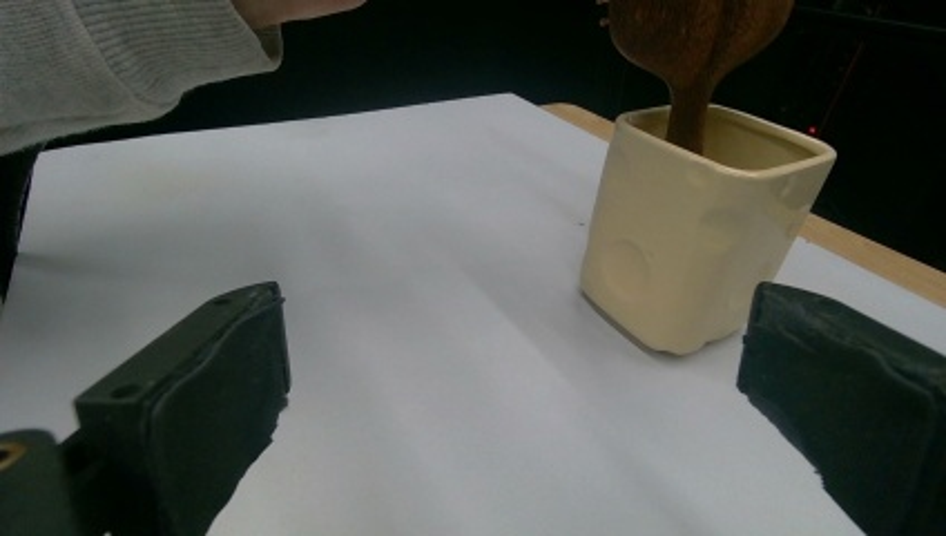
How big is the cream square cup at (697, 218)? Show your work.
Actual span ~ 13.6 cm
Opposite edges: (651, 348), (736, 110)
Apparent span = sqrt((736 - 651)**2 + (348 - 110)**2) = 253 px
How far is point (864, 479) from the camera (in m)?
0.066
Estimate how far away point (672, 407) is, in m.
0.233
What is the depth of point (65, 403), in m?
0.217
